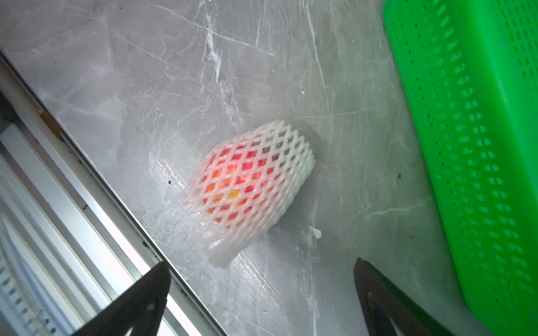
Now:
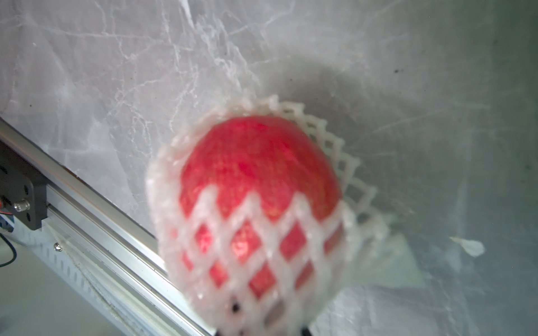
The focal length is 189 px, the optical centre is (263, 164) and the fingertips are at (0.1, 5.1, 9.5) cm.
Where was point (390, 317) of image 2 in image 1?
[277, 273]
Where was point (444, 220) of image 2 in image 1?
[308, 216]
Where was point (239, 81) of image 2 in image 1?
[232, 117]
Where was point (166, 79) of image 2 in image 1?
[188, 97]
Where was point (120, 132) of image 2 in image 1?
[134, 112]
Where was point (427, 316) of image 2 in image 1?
[293, 275]
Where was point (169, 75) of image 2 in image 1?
[191, 97]
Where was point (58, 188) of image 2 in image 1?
[24, 127]
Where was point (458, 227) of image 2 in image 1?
[313, 221]
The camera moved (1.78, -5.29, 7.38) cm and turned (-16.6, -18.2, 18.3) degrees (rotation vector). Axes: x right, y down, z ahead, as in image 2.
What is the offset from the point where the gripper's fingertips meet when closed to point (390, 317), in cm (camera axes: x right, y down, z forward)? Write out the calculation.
In image 1: (277, 273)
Lens distortion: small
With the camera's turn undone = (277, 273) rotated by (16.6, 18.2, -18.3) degrees = (361, 197)
Parallax in y = 197 − 317 = -120 px
Pixels from centre = 197 − 164 = 33 px
Depth = (focal length × move down − pixels from centre × move ahead) ÷ parallax = (189 × (-5.29) − 33 × 7.38) ÷ (-120) = (-999.81 − 243.54) ÷ (-120) = -1243.35 ÷ (-120) = 10.4 cm
Right of the camera ≈ 7.1 cm
Down from the camera ≈ 7.9 cm
From the fingertips = (right, down, depth) − fingertips = (7.1, 7.9, 10.4) − (0.1, 5.1, 9.5) = (7.0, 2.8, 0.9) cm
If I closed now, would that point be between the fingertips? no
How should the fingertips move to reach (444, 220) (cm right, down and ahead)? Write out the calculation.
In image 1: (308, 216)
Lens distortion: small
With the camera's turn undone = (308, 216) rotated by (16.6, 18.2, -18.3) degrees = (384, 135)
Parallax in y = 135 − 220 = -85 px
Pixels from centre = 135 − 164 = -29 px
Depth = (focal length × move down − pixels from centre × move ahead) ÷ parallax = (189 × (-5.29) − (-29) × 7.38) ÷ (-85) = (-999.81 − (-214.02)) ÷ (-85) = -785.79 ÷ (-85) = 9.2 cm
Right of the camera = (x − centre x) × depth ÷ focal length = (444 − 263) × 9.2 ÷ 189 = 8.8 cm
Down from the camera = (y − centre y) × depth ÷ focal length = (220 − 164) × 9.2 ÷ 189 = 2.7 cm
From the fingertips = (right, down, depth) − fingertips = (8.8, 2.7, 9.2) − (0.1, 5.1, 9.5) = (8.7, -2.4, -0.3) cm
If I closed now, would that point be between the fingertips? no
